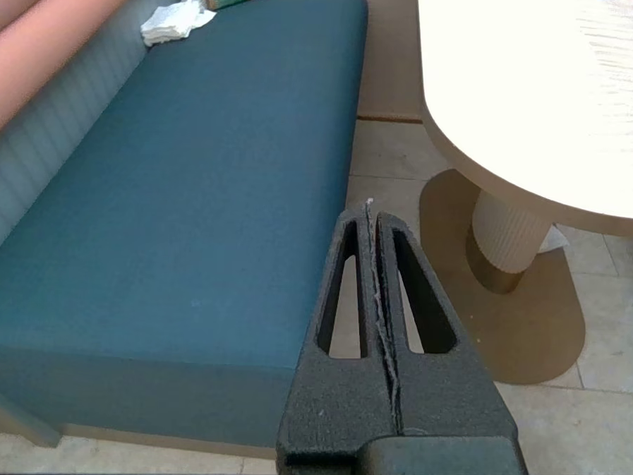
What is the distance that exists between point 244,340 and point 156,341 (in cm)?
10.6

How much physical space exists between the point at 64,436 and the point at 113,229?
50.1cm

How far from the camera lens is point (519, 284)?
3.724 ft

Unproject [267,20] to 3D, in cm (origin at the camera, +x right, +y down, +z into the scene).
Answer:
(-12.2, -54.3, 114.0)

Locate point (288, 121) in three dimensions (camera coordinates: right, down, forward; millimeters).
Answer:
(-53, -214, 846)

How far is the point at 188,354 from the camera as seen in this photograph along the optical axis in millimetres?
541

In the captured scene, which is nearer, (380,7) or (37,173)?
(37,173)

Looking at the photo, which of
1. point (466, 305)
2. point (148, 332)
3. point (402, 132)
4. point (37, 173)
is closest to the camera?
point (148, 332)

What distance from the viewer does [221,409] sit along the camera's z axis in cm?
65.3

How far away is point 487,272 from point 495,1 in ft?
2.28

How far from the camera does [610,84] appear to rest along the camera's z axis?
0.43 meters

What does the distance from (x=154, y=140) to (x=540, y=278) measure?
958 millimetres

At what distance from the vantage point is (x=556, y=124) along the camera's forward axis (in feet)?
1.27

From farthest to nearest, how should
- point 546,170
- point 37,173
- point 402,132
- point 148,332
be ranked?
point 402,132 → point 37,173 → point 148,332 → point 546,170

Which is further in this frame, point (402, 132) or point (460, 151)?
point (402, 132)

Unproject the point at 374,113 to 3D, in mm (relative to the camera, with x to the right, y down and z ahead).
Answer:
(202, -432, 1597)

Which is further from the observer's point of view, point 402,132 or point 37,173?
point 402,132

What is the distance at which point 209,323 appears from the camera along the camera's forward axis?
22.43 inches

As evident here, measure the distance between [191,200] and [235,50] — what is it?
48.9cm

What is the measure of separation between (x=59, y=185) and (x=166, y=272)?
280 mm

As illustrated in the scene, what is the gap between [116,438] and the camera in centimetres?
87.8

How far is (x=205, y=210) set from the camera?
2.289 feet

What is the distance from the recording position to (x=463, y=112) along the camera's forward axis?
39.5cm
